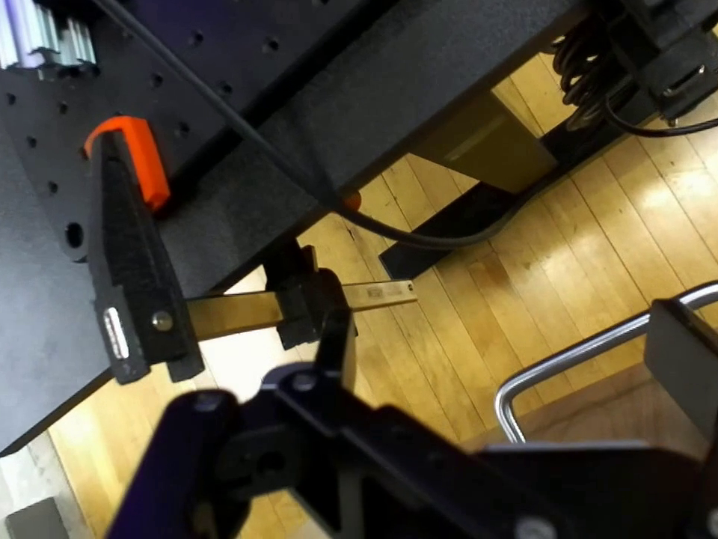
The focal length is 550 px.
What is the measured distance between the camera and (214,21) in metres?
0.214

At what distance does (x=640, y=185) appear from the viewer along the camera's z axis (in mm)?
822

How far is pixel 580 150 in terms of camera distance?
2.608 ft

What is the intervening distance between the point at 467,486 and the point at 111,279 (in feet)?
0.563

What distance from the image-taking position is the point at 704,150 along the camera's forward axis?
2.562 ft

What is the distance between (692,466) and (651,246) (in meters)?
0.831

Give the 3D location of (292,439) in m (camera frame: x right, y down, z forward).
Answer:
(-0.014, 0.035, 0.114)

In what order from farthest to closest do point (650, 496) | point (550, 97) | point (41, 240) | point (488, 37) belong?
point (550, 97) → point (41, 240) → point (488, 37) → point (650, 496)

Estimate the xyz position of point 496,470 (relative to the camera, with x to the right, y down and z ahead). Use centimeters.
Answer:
(2.0, 3.0, 7.9)

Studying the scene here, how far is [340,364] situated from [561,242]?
0.826 metres

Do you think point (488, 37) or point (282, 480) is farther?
point (488, 37)

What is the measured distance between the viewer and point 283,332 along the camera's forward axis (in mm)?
286

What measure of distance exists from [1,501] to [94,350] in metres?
1.667

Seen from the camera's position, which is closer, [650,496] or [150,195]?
[650,496]

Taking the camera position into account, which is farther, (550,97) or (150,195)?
(550,97)

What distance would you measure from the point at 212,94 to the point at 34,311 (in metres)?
0.164

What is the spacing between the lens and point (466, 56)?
7.39 inches

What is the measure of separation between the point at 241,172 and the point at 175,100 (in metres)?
0.037

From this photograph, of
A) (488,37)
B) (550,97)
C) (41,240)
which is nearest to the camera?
(488,37)

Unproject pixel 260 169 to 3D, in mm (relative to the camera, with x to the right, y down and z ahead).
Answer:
(-40, -41, 226)

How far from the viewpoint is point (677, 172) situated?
2.619ft

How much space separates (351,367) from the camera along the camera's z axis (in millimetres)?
141

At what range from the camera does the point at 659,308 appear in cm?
14.9
